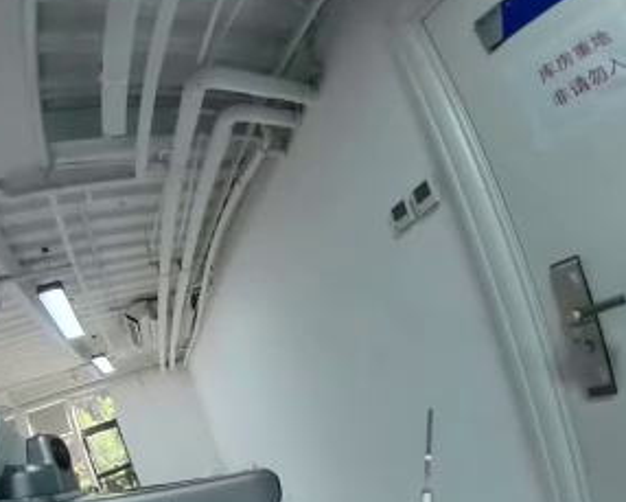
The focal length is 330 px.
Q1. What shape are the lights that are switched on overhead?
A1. rectangular

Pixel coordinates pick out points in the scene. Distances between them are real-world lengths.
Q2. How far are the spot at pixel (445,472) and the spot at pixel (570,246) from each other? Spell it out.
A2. eighty-eight centimetres

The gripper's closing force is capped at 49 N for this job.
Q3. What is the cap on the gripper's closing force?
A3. 49 N

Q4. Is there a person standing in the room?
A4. No, nobody can be seen in the room.

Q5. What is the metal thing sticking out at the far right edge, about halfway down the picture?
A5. a door handle

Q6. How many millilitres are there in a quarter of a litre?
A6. 250 millilitres

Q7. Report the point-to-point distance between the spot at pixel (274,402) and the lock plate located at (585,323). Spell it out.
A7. two hundred eighteen centimetres

